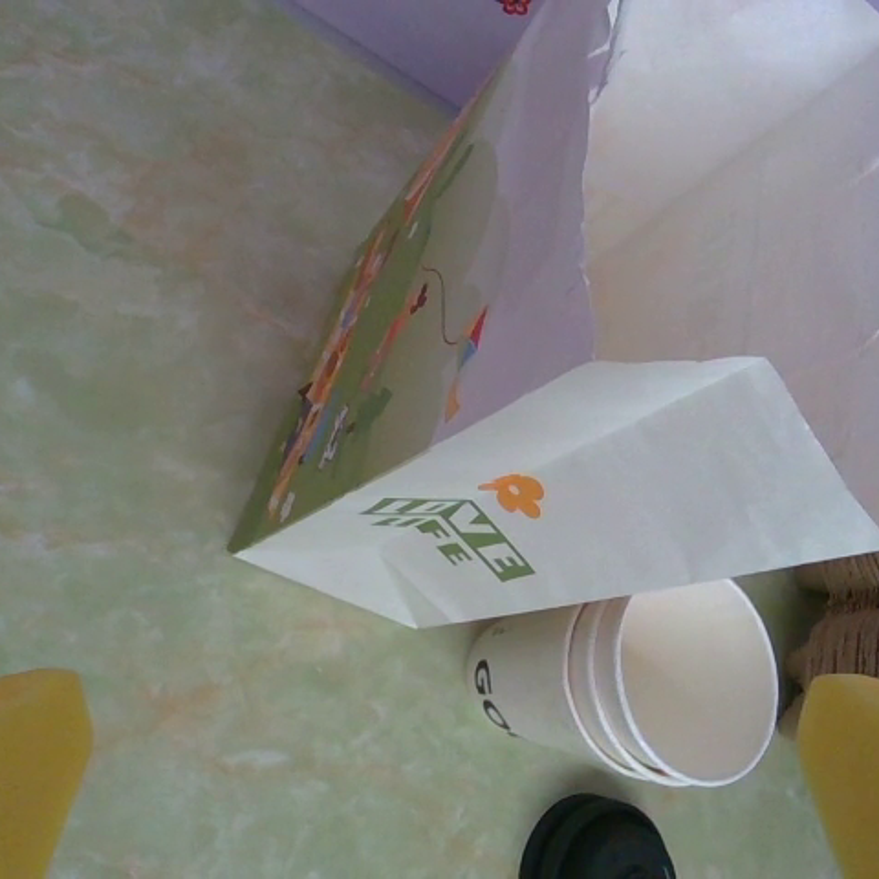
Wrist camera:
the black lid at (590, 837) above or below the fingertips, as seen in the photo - below
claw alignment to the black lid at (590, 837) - right: 7.6cm / down: 28.4cm
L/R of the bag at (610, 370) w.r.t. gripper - right
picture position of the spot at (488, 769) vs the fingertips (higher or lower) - lower
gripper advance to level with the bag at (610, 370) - 6.5cm
